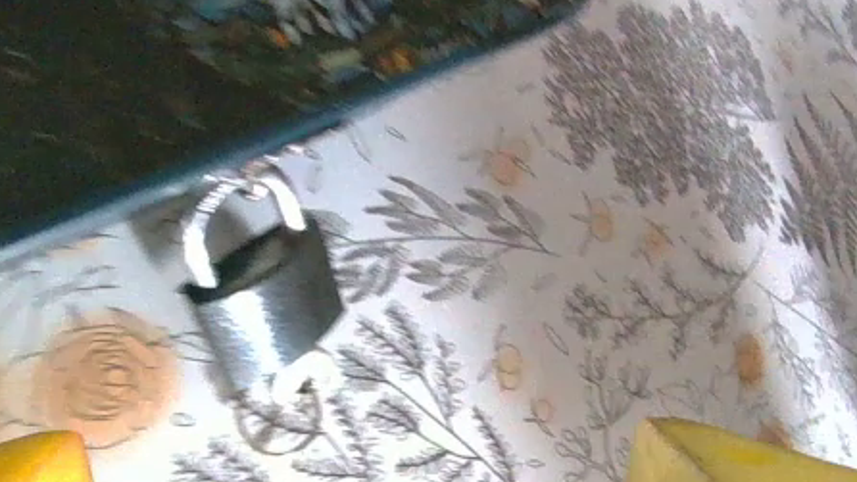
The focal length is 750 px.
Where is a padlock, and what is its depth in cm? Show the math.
Position in the image: (268, 302)
Edges: (193, 307), (327, 260)
Span in the image = √((327 − 193)² + (307 − 260)²) = 142 px
Real span ≈ 3.1 cm
Depth = focal length × real span ÷ span in the image = 750 × 3.1 ÷ 142 = 16.4 cm
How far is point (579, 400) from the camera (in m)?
0.238
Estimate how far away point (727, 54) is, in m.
0.337
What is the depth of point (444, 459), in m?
0.205
